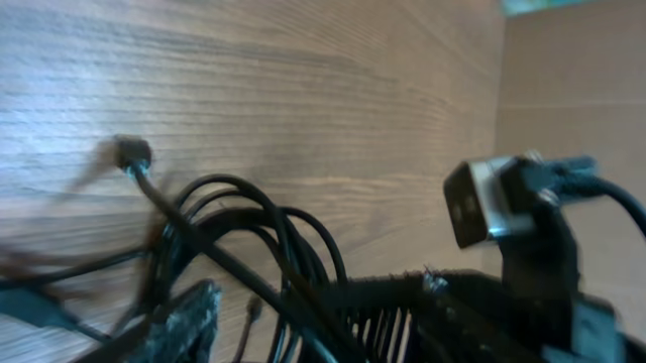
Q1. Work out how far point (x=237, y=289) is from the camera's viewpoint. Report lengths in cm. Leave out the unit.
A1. 25.5

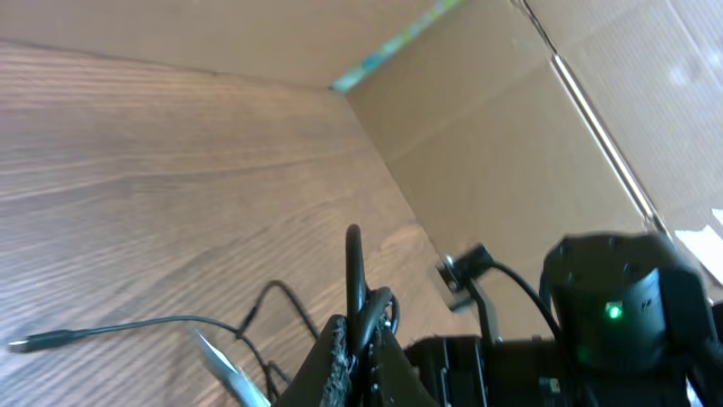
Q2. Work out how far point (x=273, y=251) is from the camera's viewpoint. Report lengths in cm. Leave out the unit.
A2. 48.5

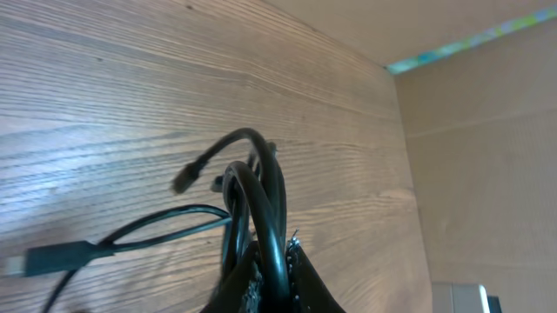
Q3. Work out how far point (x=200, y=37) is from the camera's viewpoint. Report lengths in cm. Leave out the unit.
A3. 38.9

